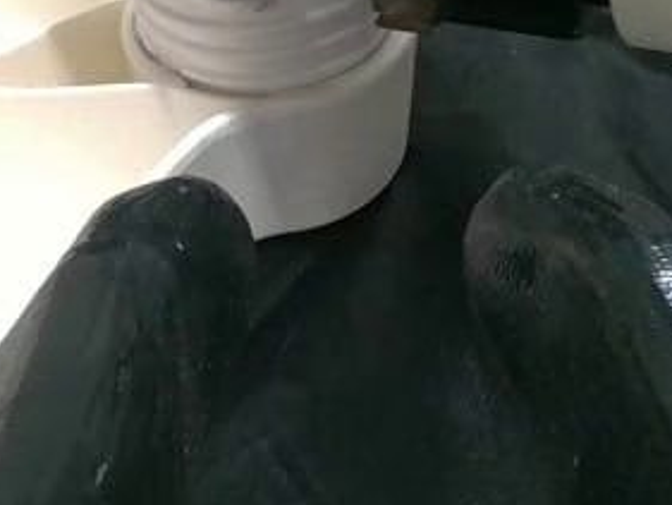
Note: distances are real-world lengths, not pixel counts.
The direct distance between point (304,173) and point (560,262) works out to 10 centimeters.
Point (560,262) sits 8 centimeters from the camera.
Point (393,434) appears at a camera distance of 16 centimeters.
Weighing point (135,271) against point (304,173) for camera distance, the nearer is point (135,271).
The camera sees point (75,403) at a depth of 6 centimeters.
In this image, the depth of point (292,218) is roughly 18 centimeters.
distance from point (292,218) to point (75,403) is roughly 12 centimeters
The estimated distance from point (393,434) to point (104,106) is 7 centimeters.
